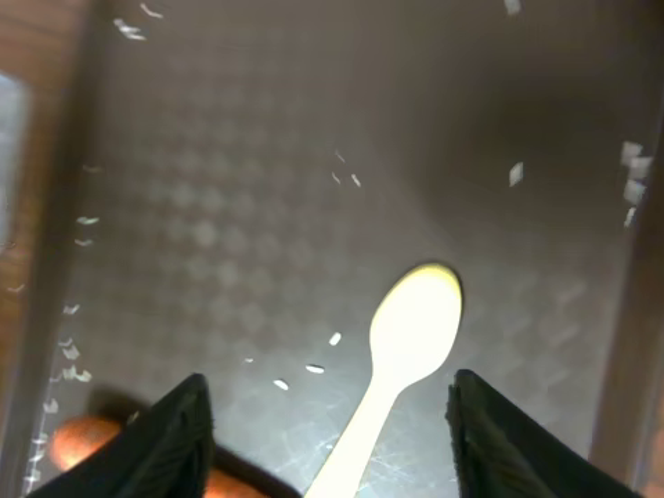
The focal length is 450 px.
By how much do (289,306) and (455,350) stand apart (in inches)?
3.10

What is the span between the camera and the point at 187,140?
0.770 ft

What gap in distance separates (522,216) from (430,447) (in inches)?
4.26

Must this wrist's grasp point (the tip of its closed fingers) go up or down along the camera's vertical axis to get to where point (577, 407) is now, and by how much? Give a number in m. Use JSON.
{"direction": "down", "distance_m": 0.030}

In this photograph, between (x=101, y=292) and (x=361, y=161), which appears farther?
(x=101, y=292)

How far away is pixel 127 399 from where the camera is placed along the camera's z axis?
23.8 centimetres

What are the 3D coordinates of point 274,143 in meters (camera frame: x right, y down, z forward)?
(-0.029, -0.053, 0.222)

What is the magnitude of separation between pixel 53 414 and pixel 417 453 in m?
0.20

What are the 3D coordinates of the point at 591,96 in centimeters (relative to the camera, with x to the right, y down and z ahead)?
(10.8, -6.4, 18.7)

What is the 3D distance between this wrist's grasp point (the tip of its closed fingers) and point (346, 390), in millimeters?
118

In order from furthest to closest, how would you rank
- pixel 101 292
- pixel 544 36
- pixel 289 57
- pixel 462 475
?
pixel 101 292 > pixel 289 57 > pixel 544 36 > pixel 462 475

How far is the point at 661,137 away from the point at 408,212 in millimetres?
104

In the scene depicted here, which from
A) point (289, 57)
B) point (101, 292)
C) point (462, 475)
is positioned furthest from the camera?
point (101, 292)

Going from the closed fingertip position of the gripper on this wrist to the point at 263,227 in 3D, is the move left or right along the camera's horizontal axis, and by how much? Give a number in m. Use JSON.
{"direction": "left", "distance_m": 0.032}

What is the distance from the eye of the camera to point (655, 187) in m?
0.18

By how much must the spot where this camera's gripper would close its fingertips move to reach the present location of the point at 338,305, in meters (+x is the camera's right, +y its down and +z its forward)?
(0.005, -0.008, 0.116)

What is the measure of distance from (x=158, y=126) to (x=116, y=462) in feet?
0.70

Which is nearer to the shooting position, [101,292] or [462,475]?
[462,475]

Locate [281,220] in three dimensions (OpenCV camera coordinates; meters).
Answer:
(-0.025, -0.014, 0.220)

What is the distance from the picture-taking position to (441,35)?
204mm

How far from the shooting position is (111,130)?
247 millimetres

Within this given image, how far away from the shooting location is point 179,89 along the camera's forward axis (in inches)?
9.35

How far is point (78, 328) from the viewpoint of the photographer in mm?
248

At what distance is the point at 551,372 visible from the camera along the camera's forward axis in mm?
187

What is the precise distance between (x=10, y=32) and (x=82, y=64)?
0.223 feet

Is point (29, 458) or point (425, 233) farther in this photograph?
point (29, 458)

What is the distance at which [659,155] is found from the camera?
0.590 feet
